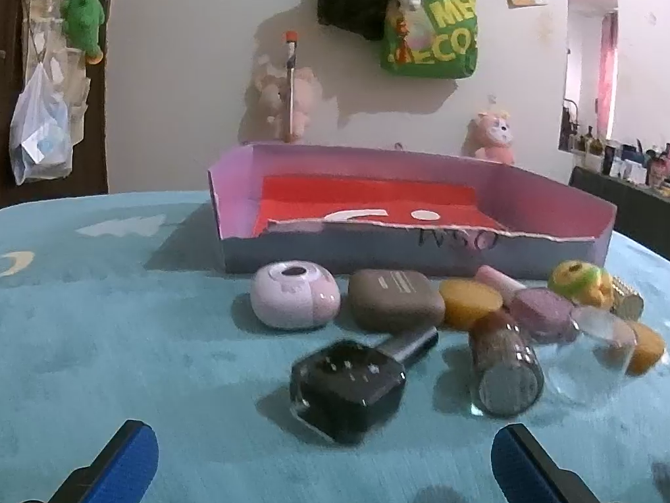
> If a scanner read the photo column by column starting from the right, which would it reach first: the black bottle at (x=349, y=388) or the glitter jar at (x=507, y=368)?
(A) the black bottle
(B) the glitter jar
(B) the glitter jar
> Which half, top or bottom, does the purple box at (x=547, y=200) occupy after the frame is given a three-quarter turn anticlockwise?
(A) top
(B) bottom
(B) bottom
> Suppose a hand passes sideways just in front of the lens, blocking the glitter jar at (x=507, y=368) earlier than the black bottle at (x=349, y=388). From which side, left or right, did it enter?
(A) left
(B) right
(B) right
> Suppose the purple box at (x=547, y=200) moved straight down the image without any sideways drift. Would it end up in the right half of the frame?
(A) yes
(B) no
(A) yes
